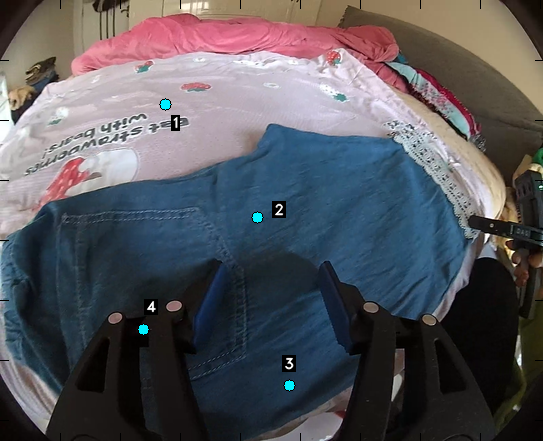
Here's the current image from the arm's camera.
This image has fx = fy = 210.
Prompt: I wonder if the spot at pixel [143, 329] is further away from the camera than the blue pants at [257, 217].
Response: No

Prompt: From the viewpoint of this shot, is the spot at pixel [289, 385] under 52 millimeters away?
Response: No

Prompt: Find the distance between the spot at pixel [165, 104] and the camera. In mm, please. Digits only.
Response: 250

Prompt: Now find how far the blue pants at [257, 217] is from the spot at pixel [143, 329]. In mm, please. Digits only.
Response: 98

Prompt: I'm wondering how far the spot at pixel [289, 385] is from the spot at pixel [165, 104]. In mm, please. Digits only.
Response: 348

